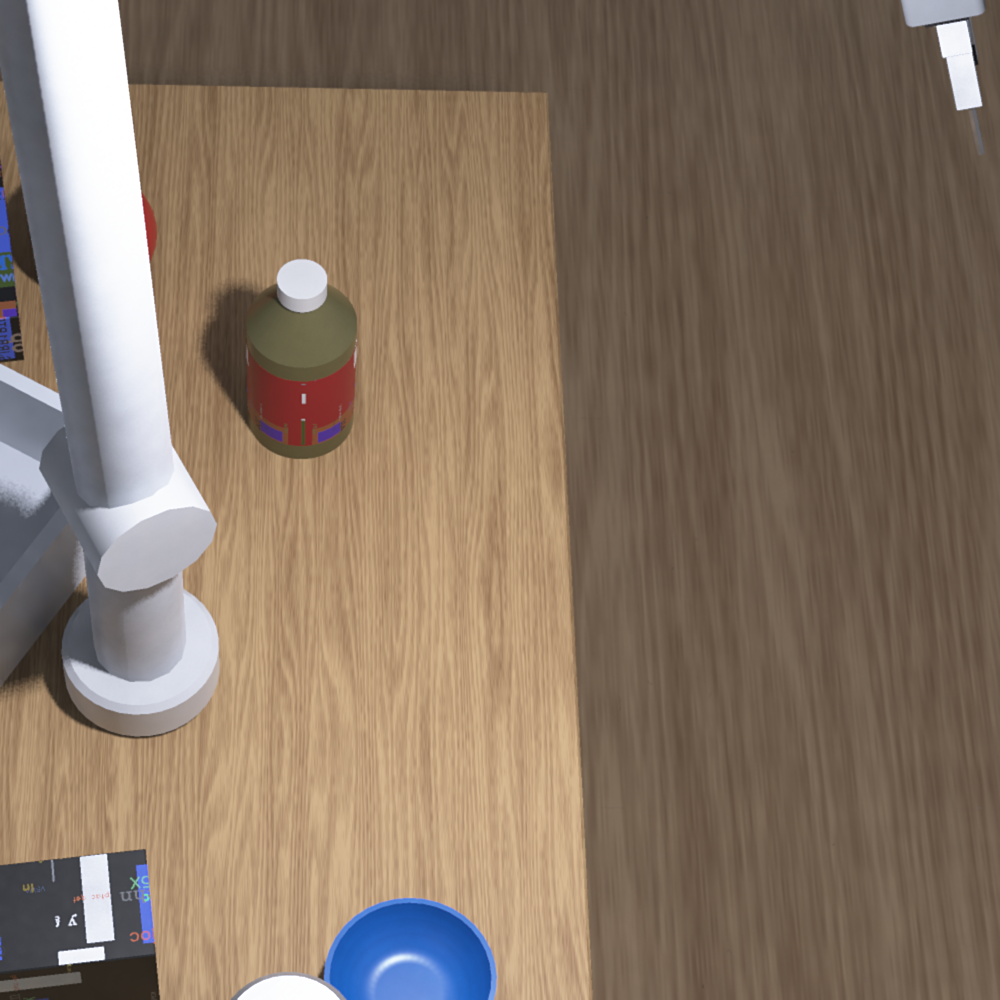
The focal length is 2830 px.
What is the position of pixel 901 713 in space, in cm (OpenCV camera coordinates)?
(34.2, 18.2, 241.1)

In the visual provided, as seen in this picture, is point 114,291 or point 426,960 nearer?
point 114,291

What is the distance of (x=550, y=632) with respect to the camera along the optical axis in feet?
5.698

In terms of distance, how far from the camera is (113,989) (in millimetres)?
1530

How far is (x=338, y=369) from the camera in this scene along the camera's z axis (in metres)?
1.729

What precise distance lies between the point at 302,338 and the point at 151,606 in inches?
8.17

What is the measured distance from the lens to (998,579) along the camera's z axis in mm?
2491

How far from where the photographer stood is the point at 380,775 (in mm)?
1676

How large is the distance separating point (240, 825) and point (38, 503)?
255 mm

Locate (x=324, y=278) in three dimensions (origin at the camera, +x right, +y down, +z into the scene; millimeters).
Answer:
(-105, -132, 1694)

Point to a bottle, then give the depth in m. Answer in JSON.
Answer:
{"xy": [301, 363], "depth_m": 1.710}

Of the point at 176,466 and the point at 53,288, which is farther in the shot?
the point at 176,466

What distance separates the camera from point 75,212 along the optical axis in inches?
50.64

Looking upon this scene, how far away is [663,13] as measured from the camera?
2.832 meters

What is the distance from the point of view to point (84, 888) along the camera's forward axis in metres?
1.519

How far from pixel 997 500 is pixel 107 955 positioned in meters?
1.250

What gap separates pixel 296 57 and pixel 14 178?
2.961 ft

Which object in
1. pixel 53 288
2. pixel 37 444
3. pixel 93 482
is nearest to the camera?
pixel 53 288
